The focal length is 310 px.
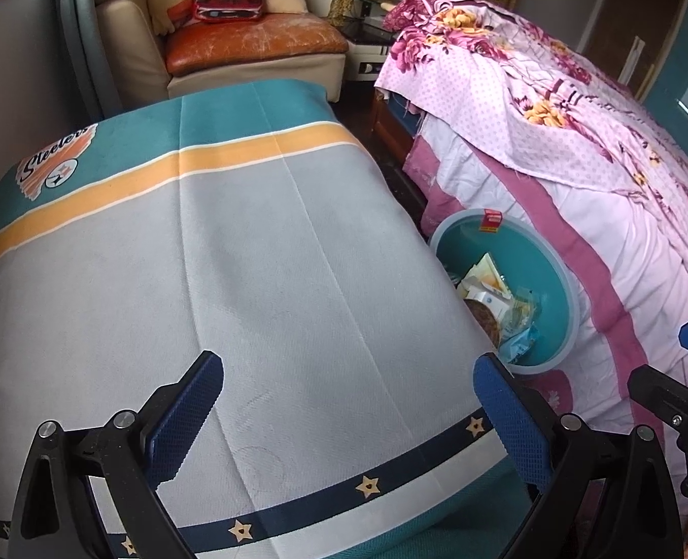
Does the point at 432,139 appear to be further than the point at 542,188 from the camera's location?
Yes

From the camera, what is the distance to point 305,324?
22.8cm

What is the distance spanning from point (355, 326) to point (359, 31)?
68.96 inches

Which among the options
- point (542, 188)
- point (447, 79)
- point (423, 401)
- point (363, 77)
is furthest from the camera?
point (363, 77)

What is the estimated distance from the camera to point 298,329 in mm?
226

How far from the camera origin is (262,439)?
18.1 centimetres

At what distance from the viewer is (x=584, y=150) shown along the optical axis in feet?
1.072

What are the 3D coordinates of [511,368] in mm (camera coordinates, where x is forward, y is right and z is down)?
(287, 177, 95)

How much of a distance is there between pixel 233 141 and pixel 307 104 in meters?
0.130

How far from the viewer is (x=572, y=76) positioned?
589 millimetres

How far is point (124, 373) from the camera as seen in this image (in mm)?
185

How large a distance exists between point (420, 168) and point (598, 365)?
1.917ft

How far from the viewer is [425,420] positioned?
202 mm

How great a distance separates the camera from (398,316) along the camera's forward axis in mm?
242

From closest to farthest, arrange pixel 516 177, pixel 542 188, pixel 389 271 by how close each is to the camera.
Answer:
1. pixel 389 271
2. pixel 542 188
3. pixel 516 177

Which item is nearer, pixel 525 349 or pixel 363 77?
pixel 525 349

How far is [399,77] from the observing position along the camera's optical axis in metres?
0.638

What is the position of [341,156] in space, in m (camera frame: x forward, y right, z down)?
(0.332, -0.003, -0.138)

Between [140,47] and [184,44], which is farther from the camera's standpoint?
[184,44]

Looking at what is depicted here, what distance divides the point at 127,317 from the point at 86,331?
0.151 feet

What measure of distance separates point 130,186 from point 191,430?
0.312 meters

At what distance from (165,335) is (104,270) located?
0.324ft

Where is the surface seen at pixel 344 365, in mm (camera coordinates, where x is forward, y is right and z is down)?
(216, 0, 61)
